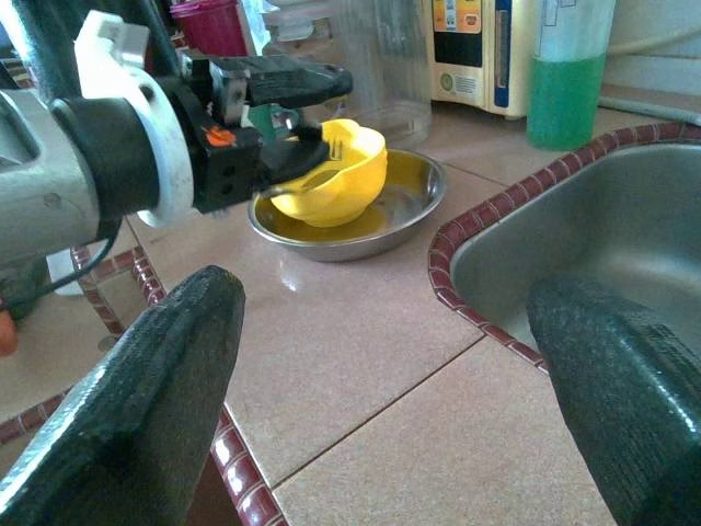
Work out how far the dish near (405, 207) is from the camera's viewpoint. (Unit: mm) That's 360 mm.
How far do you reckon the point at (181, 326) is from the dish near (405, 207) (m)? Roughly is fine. Just about 0.30 m.
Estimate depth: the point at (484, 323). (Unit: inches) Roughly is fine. Estimated at 10 in.
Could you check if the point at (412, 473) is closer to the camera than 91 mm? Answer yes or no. No.
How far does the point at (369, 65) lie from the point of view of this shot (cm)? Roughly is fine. Approximately 43 cm.
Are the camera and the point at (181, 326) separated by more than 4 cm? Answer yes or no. Yes.
